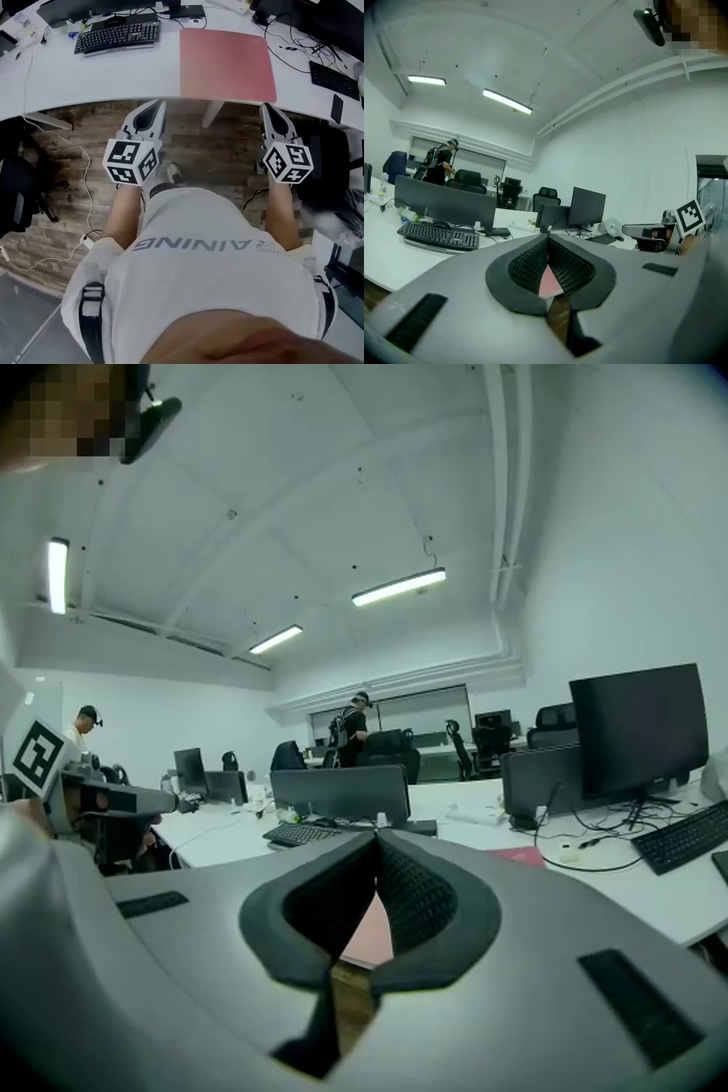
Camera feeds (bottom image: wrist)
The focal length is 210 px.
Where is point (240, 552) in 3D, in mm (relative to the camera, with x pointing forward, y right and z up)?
(1980, -1546, 2127)

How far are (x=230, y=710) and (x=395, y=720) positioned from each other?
11.267 ft

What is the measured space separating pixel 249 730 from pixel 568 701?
5471 millimetres

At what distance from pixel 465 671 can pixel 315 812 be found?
3368 millimetres

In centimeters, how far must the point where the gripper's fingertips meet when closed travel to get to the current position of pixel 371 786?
81.7

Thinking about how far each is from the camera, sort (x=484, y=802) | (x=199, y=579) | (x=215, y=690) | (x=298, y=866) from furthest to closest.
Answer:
1. (x=215, y=690)
2. (x=199, y=579)
3. (x=484, y=802)
4. (x=298, y=866)

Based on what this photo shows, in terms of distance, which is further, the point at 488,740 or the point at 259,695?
the point at 259,695

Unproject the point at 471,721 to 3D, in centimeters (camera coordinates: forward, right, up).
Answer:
(350.9, 189.8, 10.8)

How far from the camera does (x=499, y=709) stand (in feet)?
10.611

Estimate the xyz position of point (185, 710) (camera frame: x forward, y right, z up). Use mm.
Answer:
(3264, -3219, 299)

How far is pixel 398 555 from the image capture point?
92.64 inches

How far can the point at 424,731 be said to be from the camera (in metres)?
4.017

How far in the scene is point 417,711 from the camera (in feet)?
13.368

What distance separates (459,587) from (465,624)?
0.626 metres

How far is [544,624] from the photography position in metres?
1.912

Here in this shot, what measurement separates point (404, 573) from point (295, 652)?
10.260 feet

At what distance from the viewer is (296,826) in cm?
85.8

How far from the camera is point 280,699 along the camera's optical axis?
207.02 inches

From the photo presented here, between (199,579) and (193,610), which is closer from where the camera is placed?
(199,579)

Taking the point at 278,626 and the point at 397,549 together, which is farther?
the point at 278,626

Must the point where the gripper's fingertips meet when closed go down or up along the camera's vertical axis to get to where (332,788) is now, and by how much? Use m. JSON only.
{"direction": "down", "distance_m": 0.236}

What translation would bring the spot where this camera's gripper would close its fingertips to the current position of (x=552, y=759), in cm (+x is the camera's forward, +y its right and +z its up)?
(45.9, 63.1, -5.8)

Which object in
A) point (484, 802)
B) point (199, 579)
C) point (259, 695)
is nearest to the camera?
point (484, 802)

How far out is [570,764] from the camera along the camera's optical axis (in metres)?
0.535

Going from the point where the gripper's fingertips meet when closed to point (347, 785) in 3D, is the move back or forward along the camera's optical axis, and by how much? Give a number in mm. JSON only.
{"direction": "forward", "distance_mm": 846}

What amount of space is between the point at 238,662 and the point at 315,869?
5523 mm

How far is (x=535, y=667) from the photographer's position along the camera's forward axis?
252.5 cm
